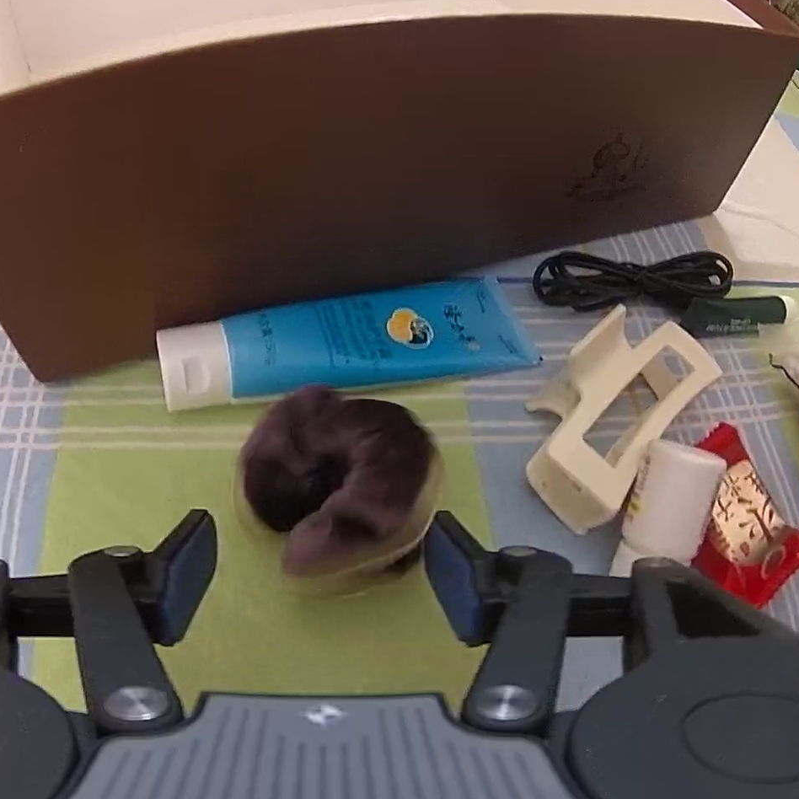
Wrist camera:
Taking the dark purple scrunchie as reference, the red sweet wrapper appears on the right side in the photo.
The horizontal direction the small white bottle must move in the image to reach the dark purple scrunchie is left.
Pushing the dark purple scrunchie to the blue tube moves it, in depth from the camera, farther
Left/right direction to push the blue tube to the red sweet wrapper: right.
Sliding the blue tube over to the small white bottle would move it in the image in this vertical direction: down.
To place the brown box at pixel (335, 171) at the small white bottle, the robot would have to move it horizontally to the right in the image.
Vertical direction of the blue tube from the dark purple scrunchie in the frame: up
